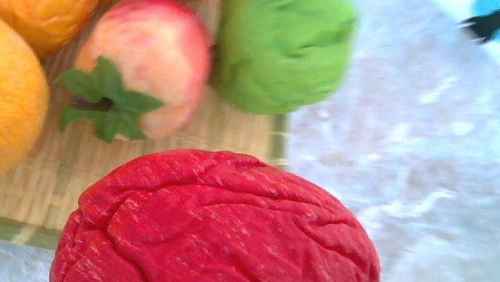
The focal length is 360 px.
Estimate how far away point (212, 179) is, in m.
0.077
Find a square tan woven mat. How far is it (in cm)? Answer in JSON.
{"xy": [20, 193], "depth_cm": 14.8}
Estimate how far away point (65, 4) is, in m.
0.127
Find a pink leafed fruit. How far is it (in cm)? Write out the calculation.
Location: (147, 62)
Opposite edges: (105, 12), (199, 102)
Size in pixels = √((199 - 105)² + (102 - 12)²) = 130 px
Physical size ≈ 4.7 cm
Distance from the camera = focal length · physical size / size in pixels = 360 · 4.7 / 130 = 13.0 cm
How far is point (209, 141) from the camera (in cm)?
19.4
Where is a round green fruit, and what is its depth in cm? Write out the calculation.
Location: (283, 34)
Opposite edges: (218, 30), (351, 48)
Size in pixels = √((351 - 218)² + (48 - 30)²) = 134 px
Physical size ≈ 6.1 cm
Distance from the camera = focal length · physical size / size in pixels = 360 · 6.1 / 134 = 16.4 cm
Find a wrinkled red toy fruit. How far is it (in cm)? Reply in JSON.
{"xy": [215, 275], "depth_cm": 6.4}
